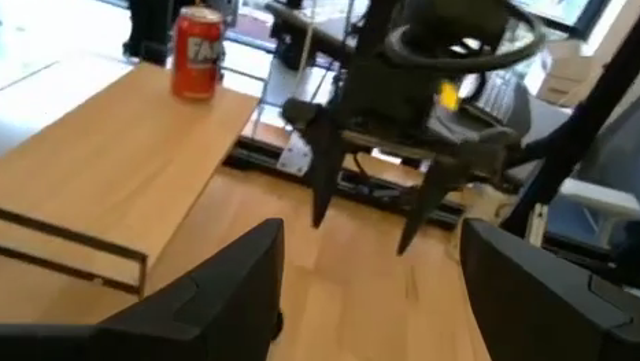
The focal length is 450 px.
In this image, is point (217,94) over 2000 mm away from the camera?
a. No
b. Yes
a

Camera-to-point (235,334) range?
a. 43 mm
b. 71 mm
b

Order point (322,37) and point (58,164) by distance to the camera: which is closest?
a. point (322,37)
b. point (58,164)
b

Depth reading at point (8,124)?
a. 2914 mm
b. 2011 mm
b

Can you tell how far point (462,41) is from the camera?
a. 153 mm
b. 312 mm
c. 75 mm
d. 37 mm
b

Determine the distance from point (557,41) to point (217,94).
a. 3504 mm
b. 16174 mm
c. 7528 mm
a

